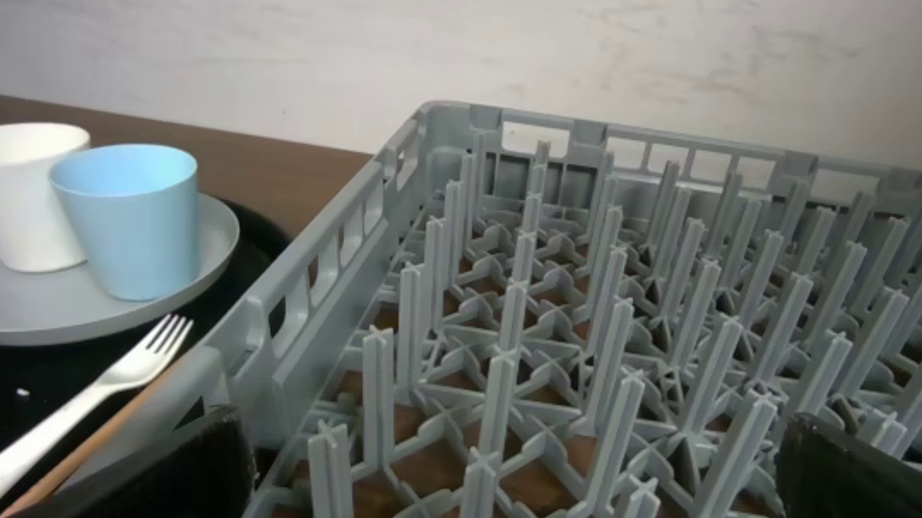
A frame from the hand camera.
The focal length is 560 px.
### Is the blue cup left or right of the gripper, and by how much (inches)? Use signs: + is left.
9.4

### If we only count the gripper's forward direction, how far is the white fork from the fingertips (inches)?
7.4

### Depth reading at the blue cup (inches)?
13.7

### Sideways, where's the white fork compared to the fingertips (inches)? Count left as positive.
8.4

